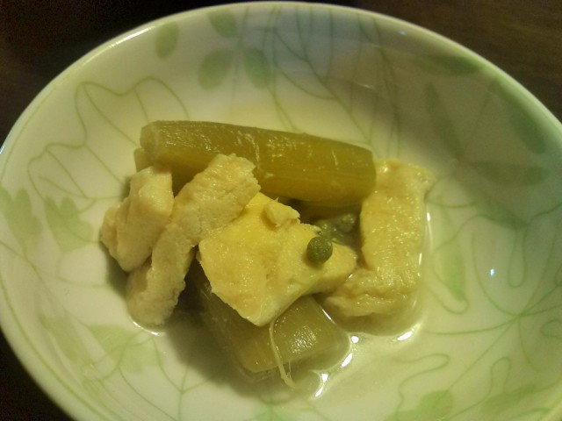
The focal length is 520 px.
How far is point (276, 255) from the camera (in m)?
0.15
